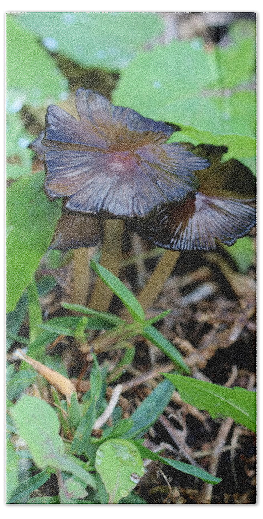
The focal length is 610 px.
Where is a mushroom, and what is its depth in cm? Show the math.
Position in the image: (113, 169)
Edges: (78, 90), (107, 308)
Size in the image = √((107 - 78)² + (308 - 90)²) = 220 px
True size ≈ 5.8 cm
Depth = focal length × true size / size in the image = 610 × 5.8 / 220 = 16.1 cm
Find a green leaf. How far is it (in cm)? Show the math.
Position in the image: (94, 34)
Edges: (20, 23), (158, 35)
Size in the image = √((158 - 20)² + (35 - 23)²) = 139 px
True size ≈ 3.7 cm
Depth = focal length × true size / size in the image = 610 × 3.7 / 139 = 16.2 cm
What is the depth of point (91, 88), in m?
0.162
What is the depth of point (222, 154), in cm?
16.3
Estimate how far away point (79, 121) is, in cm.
16.1
